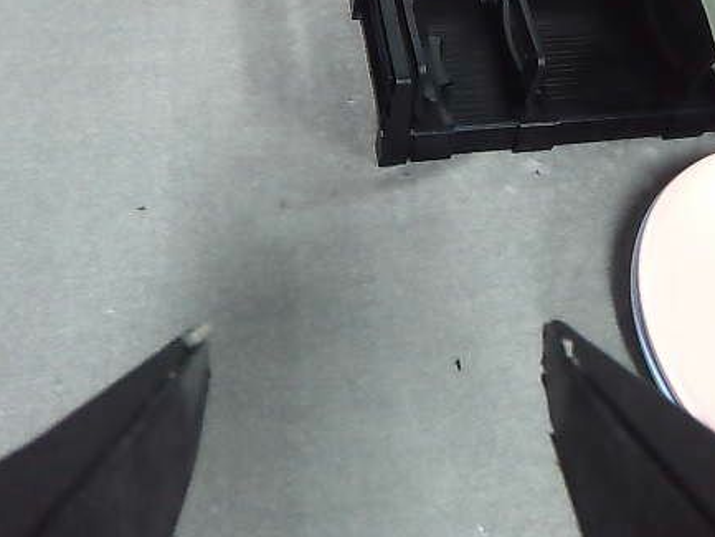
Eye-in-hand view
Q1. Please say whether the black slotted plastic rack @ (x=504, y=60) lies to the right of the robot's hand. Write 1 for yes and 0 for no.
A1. 1

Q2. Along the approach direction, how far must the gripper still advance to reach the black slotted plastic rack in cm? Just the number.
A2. 32.6

